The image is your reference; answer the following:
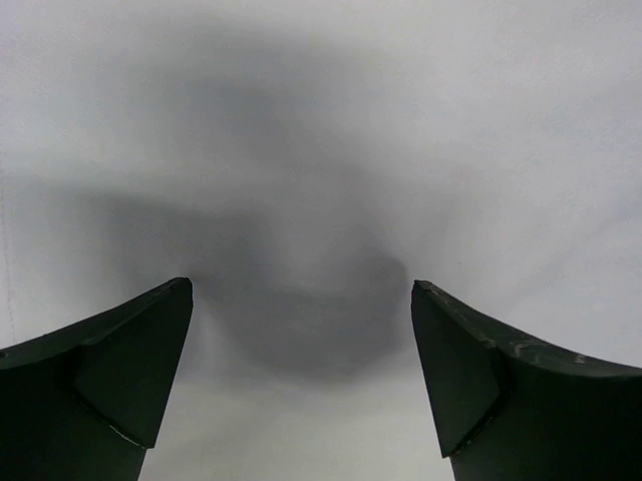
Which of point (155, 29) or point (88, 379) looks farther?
point (155, 29)

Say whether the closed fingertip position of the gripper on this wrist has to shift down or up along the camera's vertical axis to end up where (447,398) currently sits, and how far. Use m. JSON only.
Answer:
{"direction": "down", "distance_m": 0.026}

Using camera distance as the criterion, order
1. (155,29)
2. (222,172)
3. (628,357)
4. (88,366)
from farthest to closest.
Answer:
(628,357), (222,172), (155,29), (88,366)

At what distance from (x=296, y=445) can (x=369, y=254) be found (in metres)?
0.116

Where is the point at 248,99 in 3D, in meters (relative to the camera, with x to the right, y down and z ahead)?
(-0.021, -0.047, 0.128)

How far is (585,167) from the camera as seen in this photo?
0.145 m

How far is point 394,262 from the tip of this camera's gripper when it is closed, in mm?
40

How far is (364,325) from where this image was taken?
6.75 inches

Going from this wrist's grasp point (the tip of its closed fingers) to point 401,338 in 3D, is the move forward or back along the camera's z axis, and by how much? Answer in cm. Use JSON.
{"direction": "forward", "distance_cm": 2.6}

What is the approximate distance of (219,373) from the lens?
17.9 cm

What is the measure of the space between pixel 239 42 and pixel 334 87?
0.107 feet

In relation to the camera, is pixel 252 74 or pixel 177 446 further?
pixel 177 446

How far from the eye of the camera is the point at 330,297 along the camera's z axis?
6.45 inches

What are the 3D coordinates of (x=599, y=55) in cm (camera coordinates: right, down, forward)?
(9.4, -6.2, 12.8)

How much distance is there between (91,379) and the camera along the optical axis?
8.5 centimetres

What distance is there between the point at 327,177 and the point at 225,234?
4.4cm

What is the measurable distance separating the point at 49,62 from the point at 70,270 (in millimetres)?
75

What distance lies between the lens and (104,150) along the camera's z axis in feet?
0.436

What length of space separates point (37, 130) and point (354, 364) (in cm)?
15.3

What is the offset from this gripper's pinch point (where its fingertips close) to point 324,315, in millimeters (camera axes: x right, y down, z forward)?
(10, 13, 18)

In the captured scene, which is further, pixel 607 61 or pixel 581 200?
pixel 581 200

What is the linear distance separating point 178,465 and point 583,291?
215 millimetres

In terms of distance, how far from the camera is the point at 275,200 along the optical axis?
0.473ft

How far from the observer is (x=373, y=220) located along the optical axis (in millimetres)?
150

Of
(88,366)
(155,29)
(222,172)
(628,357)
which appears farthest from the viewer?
(628,357)

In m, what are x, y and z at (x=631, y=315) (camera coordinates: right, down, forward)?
(0.145, 0.032, 0.177)

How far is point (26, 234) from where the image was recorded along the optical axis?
14.5 centimetres
